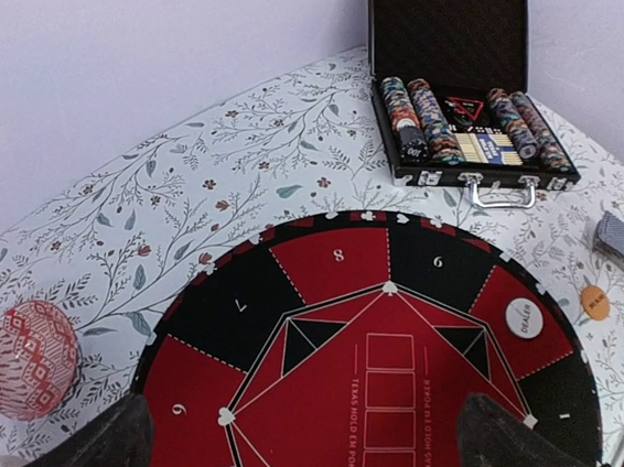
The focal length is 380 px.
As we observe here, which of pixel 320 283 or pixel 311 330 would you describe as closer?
pixel 311 330

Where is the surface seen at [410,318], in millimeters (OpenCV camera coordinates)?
(98, 84, 357)

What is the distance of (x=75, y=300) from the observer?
35.1cm

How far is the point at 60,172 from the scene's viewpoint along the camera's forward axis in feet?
1.380

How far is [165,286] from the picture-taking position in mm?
368

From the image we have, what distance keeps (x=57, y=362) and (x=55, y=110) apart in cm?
29.3

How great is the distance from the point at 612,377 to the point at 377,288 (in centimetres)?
30.6

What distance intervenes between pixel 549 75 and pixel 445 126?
0.384m

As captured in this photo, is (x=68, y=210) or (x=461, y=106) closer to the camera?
(x=68, y=210)

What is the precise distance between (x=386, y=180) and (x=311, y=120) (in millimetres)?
149

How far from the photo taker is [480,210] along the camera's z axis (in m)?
0.446

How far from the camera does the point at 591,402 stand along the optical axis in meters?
0.298

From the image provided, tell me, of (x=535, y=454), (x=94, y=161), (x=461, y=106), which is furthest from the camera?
(x=461, y=106)

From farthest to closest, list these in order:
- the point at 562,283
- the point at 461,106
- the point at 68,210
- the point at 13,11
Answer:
the point at 461,106 → the point at 68,210 → the point at 562,283 → the point at 13,11

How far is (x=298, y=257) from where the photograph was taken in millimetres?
394

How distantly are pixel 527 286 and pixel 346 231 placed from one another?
0.725ft

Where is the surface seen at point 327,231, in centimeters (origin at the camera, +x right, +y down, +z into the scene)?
(1.8, -0.2, 41.4)

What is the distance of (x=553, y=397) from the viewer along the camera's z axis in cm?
30.6

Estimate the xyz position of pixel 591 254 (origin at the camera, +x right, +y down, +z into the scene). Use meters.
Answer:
(0.378, 0.030, 0.412)

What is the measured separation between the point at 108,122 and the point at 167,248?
200 millimetres

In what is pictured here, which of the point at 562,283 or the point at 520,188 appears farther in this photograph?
the point at 520,188

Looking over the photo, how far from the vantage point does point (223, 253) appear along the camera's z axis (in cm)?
39.6

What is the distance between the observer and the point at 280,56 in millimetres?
575
